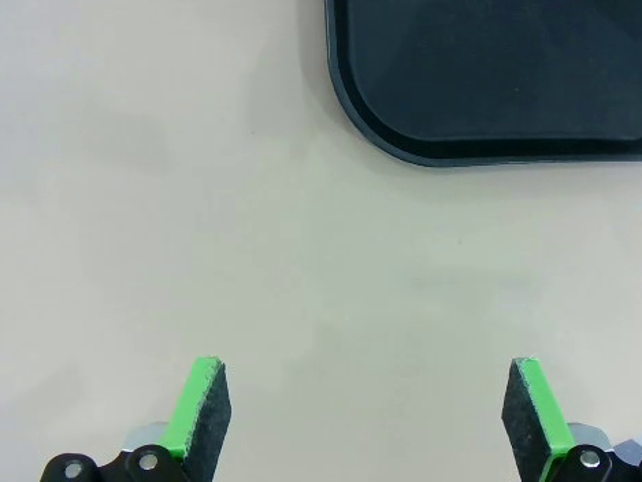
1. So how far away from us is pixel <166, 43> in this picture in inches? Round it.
9 in.
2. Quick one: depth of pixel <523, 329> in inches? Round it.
12 in.
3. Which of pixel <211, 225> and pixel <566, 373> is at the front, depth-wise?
Pixel <211, 225>.
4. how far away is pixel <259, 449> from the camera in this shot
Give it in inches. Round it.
11 in.
